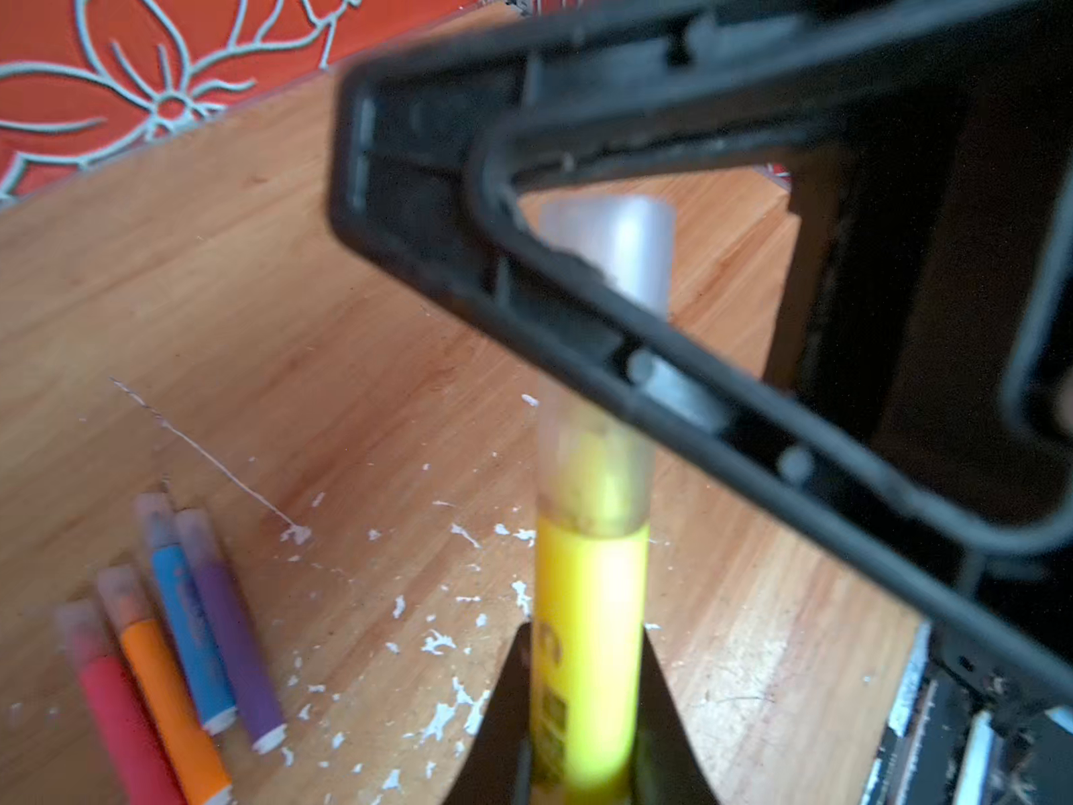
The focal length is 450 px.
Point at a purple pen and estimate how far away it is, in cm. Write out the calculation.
Location: (226, 613)
Opposite edges: (190, 509), (272, 749)
Span in the image = sqrt((272 - 190)^2 + (749 - 509)^2) = 254 px
Actual span ≈ 13.5 cm
Depth = focal length * actual span / span in the image = 450 * 13.5 / 254 = 23.9 cm
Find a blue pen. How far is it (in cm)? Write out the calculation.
Location: (181, 602)
Opposite edges: (146, 493), (223, 730)
Span in the image = sqrt((223 - 146)^2 + (730 - 493)^2) = 249 px
Actual span ≈ 13.6 cm
Depth = focal length * actual span / span in the image = 450 * 13.6 / 249 = 24.6 cm
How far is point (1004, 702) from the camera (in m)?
0.289
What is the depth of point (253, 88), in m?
0.471
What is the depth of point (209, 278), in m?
0.354
